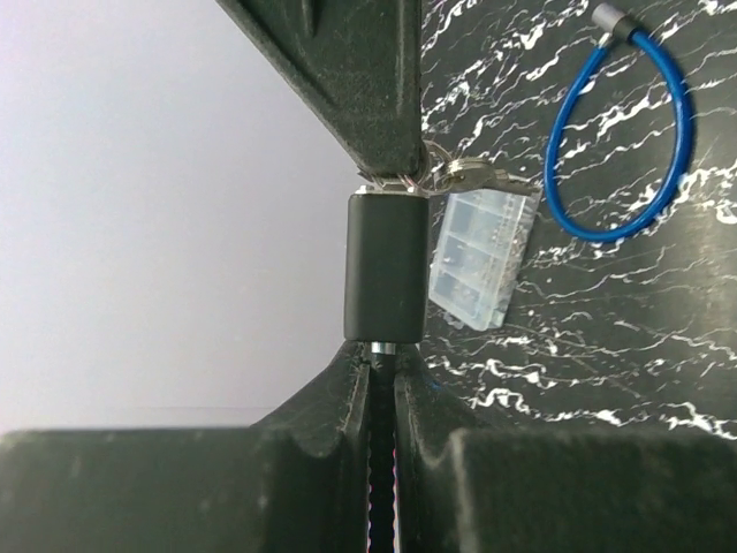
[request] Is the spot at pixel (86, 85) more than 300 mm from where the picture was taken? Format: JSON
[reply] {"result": true}
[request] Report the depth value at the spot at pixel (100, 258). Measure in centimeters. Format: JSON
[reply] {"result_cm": 65.8}
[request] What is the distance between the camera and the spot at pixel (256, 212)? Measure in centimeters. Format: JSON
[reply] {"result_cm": 76.3}
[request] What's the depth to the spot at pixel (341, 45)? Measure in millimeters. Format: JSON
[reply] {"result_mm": 108}
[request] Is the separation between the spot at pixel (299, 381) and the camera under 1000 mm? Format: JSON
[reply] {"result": true}
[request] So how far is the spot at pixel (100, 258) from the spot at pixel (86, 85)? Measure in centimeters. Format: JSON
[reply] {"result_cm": 23.6}
